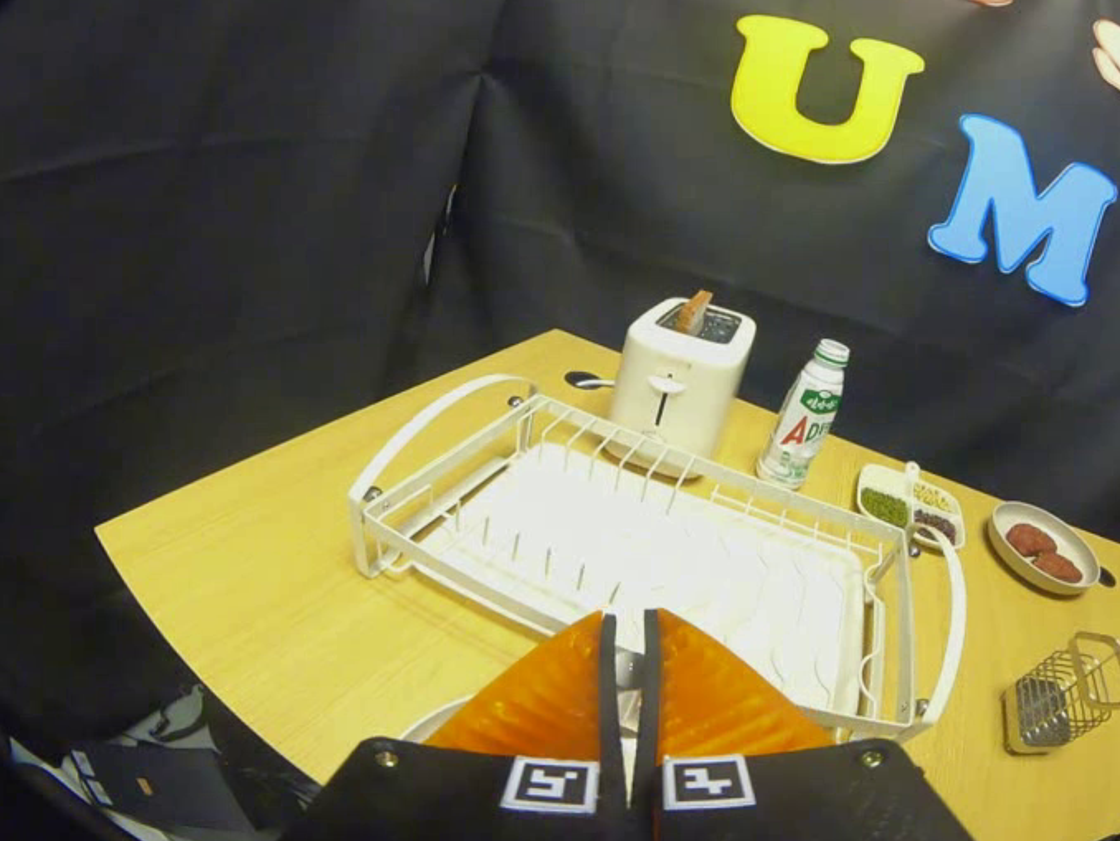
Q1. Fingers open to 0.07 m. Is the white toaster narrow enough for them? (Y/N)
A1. N

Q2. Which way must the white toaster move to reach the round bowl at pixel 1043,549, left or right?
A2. Right

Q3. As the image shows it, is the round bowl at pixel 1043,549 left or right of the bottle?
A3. Right

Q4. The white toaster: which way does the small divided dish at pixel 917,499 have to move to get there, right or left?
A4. Left

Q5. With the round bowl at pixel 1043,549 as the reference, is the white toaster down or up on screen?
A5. Up

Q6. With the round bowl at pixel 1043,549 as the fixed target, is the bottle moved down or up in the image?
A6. Down

